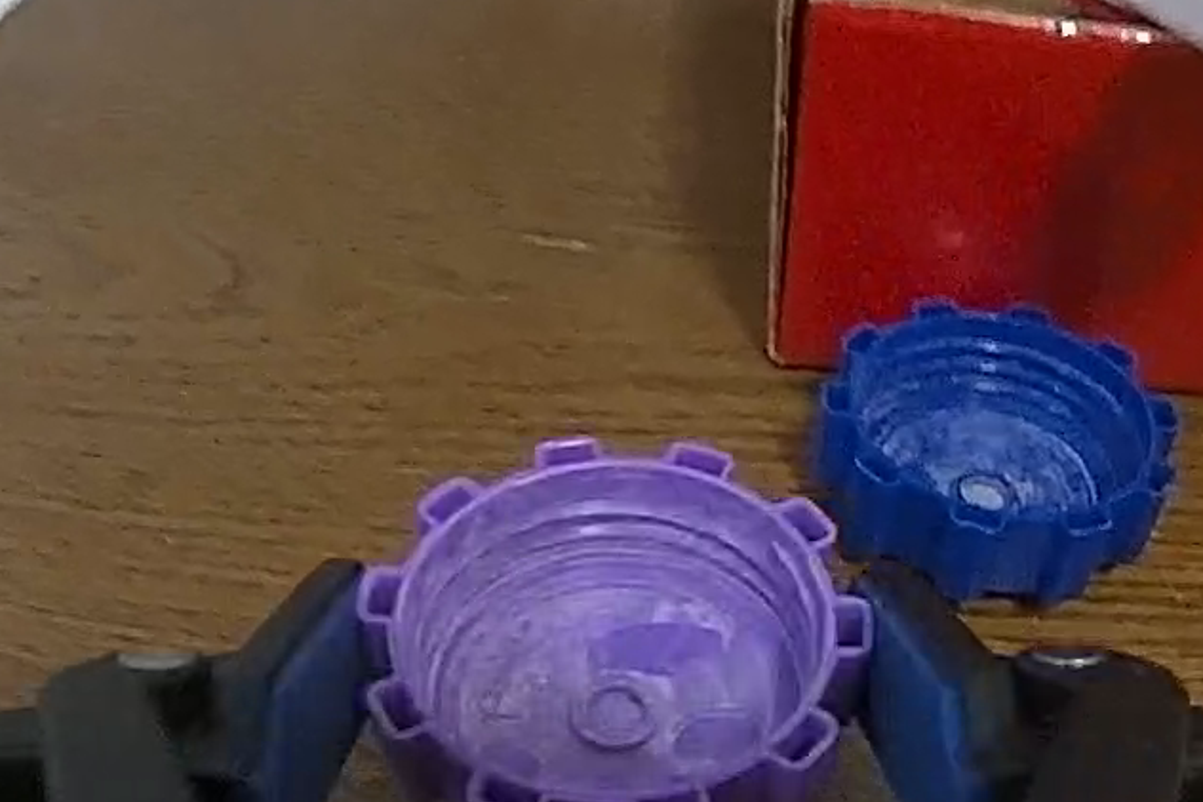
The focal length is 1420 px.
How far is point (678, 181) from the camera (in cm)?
29.1
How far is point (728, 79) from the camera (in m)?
0.328
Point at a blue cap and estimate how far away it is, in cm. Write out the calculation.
Location: (994, 456)
Opposite edges: (822, 384), (1155, 525)
Apparent span = √((1155 - 822)² + (525 - 384)²) = 362 px
Physical span ≈ 5.3 cm
Depth = focal length × physical span / apparent span = 1420 × 5.3 / 362 = 20.8 cm
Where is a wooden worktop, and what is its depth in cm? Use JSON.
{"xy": [172, 195], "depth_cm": 28.4}
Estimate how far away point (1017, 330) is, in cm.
21.7
